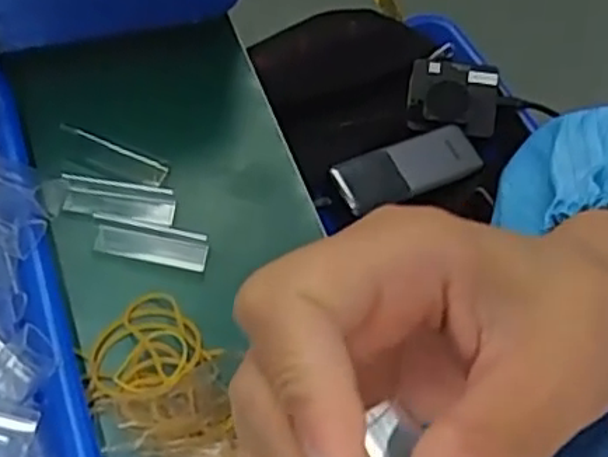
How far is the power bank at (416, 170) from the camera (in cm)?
66.2
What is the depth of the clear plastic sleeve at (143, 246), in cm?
36.3
